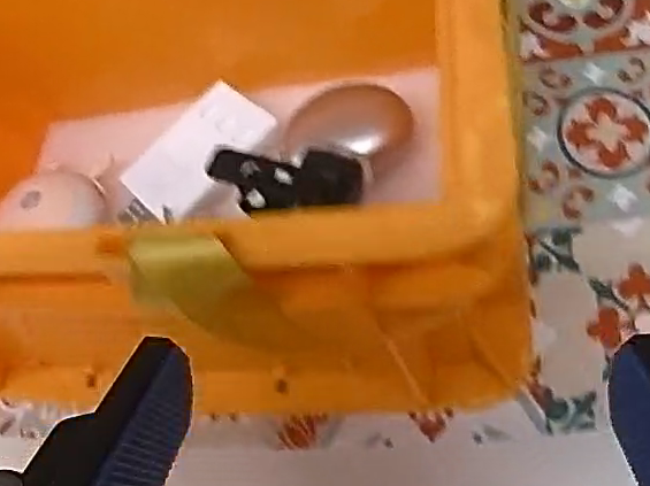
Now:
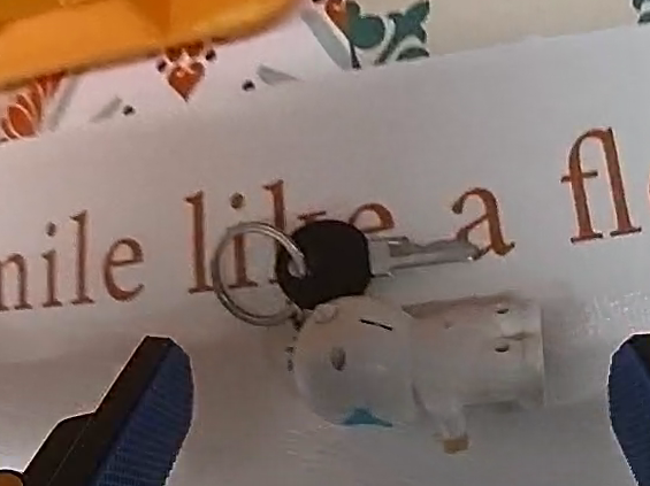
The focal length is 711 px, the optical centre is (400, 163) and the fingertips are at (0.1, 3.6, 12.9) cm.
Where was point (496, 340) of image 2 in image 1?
out of view
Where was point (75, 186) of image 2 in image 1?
out of view
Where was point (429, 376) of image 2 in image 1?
out of view
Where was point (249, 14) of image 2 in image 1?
[485, 398]
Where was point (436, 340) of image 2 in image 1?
out of view
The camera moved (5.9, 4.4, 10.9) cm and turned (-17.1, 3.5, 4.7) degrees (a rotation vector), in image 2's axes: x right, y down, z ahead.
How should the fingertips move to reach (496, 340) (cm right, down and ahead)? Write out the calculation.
In image 1: out of view, so can't triangulate
Estimated depth ~ 13.2 cm
Right of the camera = (x - centre x) * depth / focal length = (496 - 400) * 13.2 / 711 = 1.8 cm
Down from the camera = (y - centre y) * depth / focal length = (340 - 163) * 13.2 / 711 = 3.3 cm
From the fingertips = (right, down, depth) - fingertips = (1.8, 3.3, 13.2) - (0.1, 3.6, 12.9) = (1.7, -0.3, 0.3) cm
Would closing now pinch that exact spot? yes
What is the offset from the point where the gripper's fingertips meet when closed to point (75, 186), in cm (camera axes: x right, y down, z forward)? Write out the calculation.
In image 1: out of view, so can't triangulate
Estimated depth ~ 18.4 cm
Right of the camera ~ -9.1 cm
Down from the camera ~ 0.7 cm
From the fingertips = (right, down, depth) - fingertips = (-9.1, 0.7, 18.4) - (0.1, 3.6, 12.9) = (-9.2, -2.9, 5.5) cm
Would closing now pinch that exact spot? no
